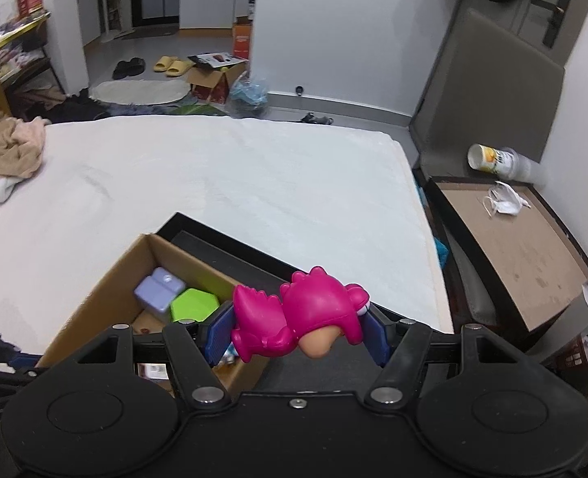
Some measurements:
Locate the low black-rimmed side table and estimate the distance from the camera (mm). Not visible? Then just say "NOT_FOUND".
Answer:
(x=526, y=242), 521 millimetres
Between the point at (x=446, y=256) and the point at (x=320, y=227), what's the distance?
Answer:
About 237 millimetres
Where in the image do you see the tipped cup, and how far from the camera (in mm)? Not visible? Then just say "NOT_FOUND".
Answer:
(x=490, y=159), 587 millimetres
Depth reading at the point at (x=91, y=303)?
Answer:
About 234 millimetres
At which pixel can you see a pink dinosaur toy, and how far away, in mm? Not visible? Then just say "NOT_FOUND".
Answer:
(x=302, y=312), 118 millimetres
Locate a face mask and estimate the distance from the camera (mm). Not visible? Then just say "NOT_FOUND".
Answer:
(x=504, y=204), 557 millimetres
